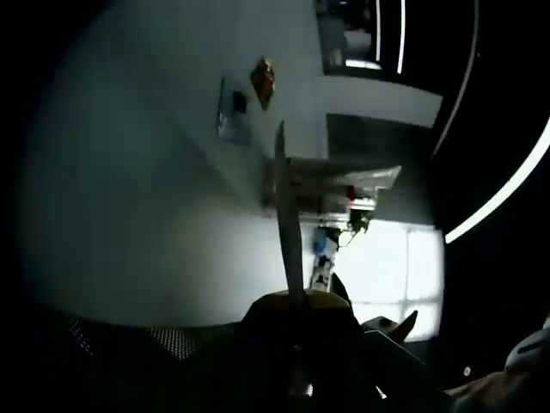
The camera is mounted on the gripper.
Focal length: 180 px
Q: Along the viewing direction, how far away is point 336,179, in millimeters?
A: 242 mm
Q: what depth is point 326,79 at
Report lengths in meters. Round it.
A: 2.09 m
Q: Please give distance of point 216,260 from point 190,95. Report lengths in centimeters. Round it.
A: 15 cm
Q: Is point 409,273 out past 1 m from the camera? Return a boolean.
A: True
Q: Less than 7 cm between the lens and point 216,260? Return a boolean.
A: False
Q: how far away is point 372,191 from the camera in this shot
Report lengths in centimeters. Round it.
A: 26 cm
